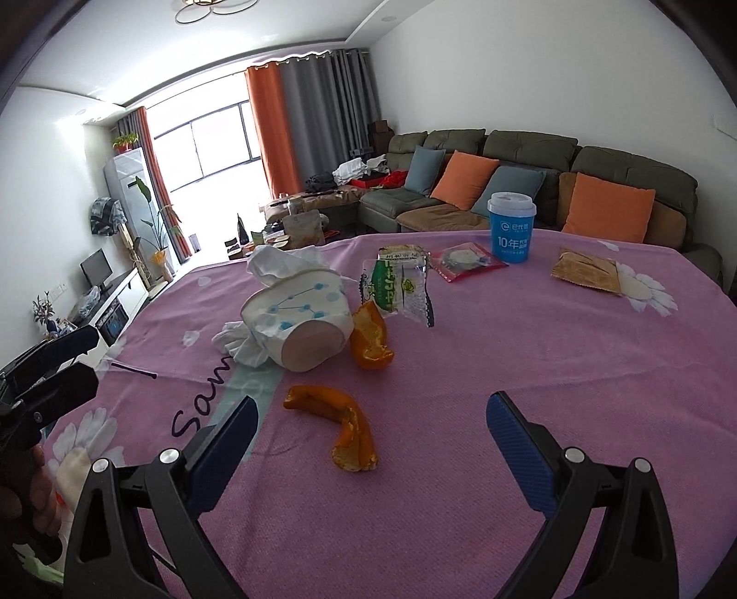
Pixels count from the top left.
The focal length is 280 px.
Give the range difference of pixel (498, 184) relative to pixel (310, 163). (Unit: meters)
About -1.80 m
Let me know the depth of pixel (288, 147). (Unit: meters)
About 2.85 m
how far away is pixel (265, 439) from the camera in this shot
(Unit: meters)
About 0.15 m
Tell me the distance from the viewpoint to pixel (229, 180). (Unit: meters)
About 3.41 m
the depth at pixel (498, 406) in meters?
About 0.10 m
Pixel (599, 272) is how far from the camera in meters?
About 0.23 m
